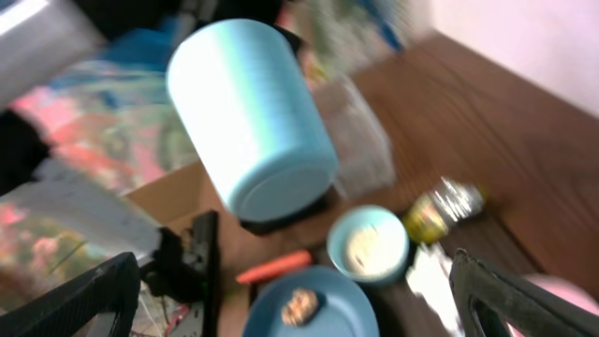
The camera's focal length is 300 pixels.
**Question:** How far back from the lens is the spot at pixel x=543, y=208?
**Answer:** roughly 43.1 centimetres

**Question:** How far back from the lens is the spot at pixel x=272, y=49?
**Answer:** roughly 14.8 centimetres

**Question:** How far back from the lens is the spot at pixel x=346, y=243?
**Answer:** roughly 50.5 centimetres

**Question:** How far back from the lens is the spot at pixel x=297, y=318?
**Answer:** roughly 44.6 centimetres

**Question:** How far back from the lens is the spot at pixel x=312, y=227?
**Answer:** roughly 58.1 centimetres

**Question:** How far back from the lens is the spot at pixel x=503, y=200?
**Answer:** roughly 46.3 centimetres

